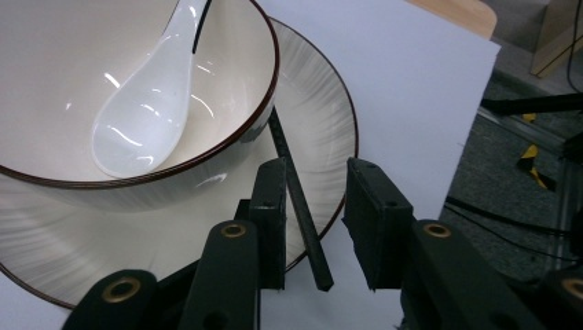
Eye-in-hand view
Q1. I'm wondering how far the white spoon at (147, 117) is from the spot at pixel (43, 154).
A1. 4 centimeters.

